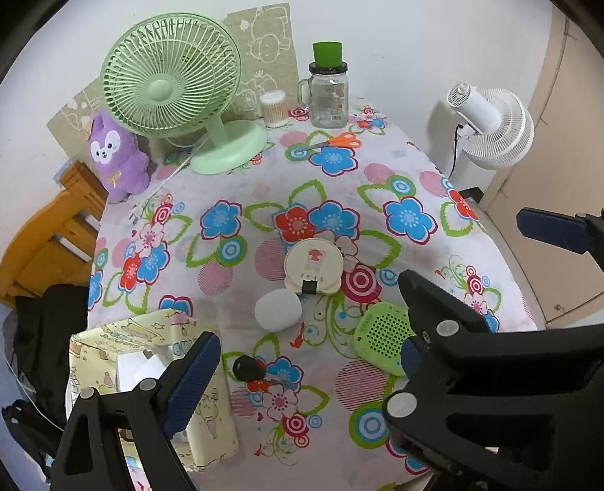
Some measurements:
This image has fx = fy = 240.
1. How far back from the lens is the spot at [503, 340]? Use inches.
1.7 in
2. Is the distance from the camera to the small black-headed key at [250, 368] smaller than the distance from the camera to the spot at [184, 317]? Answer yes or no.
no
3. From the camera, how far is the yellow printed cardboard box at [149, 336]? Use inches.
8.6 in
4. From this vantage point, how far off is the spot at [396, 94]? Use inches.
22.3 in
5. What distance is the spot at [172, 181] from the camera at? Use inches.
17.7 in
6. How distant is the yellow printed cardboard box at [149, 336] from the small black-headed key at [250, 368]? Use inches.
4.8 in
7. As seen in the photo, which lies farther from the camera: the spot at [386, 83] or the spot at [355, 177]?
the spot at [386, 83]
